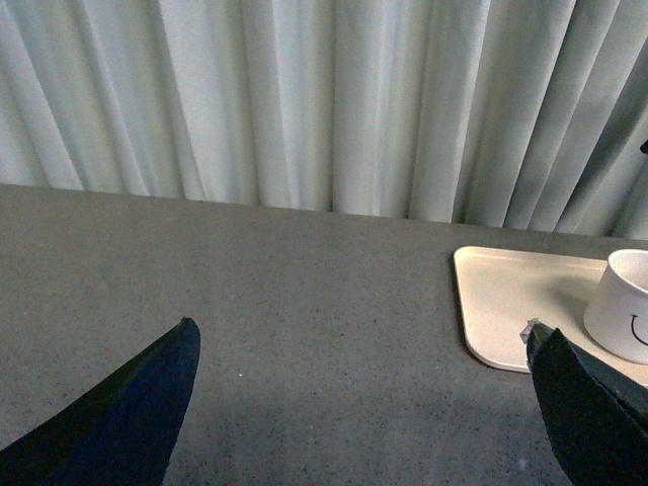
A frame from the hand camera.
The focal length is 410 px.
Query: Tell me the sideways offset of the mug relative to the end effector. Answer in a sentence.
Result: I need to move sideways to line up with the mug, and the move is 289 millimetres to the right.
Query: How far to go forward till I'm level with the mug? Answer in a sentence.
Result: Along the gripper's pointing direction, the mug lies ahead of the fingertips by 240 millimetres.
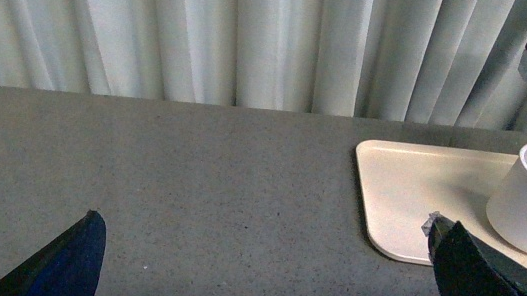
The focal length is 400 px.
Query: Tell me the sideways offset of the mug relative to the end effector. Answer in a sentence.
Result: I need to move sideways to line up with the mug, and the move is 289 millimetres to the right.
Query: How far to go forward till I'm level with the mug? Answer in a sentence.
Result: Along the gripper's pointing direction, the mug lies ahead of the fingertips by 241 millimetres.
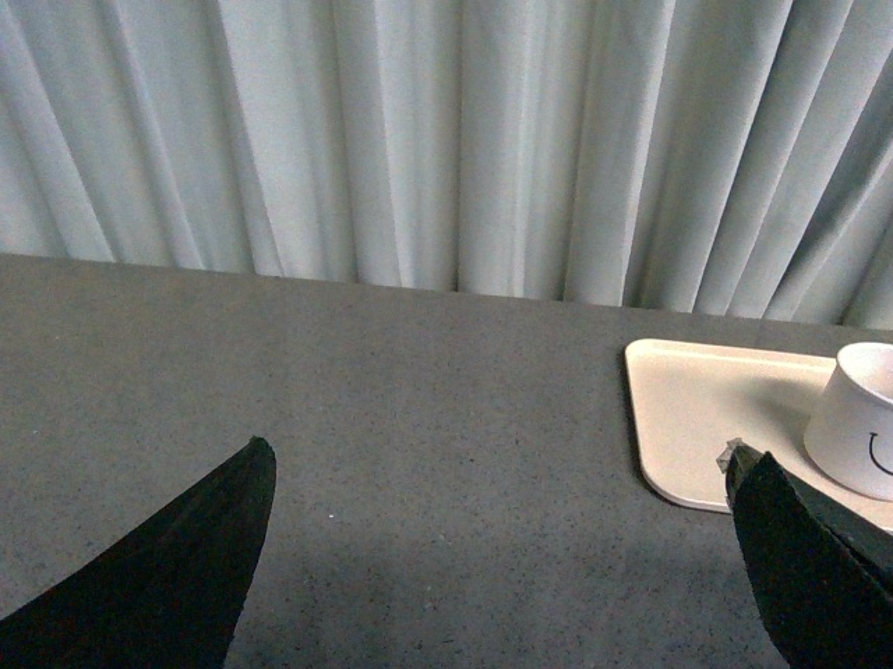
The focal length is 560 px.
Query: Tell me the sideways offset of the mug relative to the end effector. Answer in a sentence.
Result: I need to move sideways to line up with the mug, and the move is 290 millimetres to the right.
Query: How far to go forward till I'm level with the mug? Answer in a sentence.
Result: Along the gripper's pointing direction, the mug lies ahead of the fingertips by 241 millimetres.
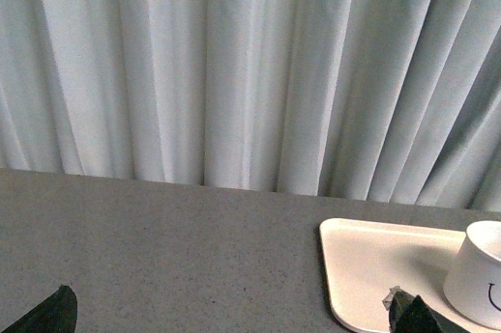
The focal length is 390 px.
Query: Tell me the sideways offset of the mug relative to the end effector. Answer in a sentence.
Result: I need to move sideways to line up with the mug, and the move is 289 millimetres to the right.
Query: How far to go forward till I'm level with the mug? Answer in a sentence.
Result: Along the gripper's pointing direction, the mug lies ahead of the fingertips by 240 millimetres.
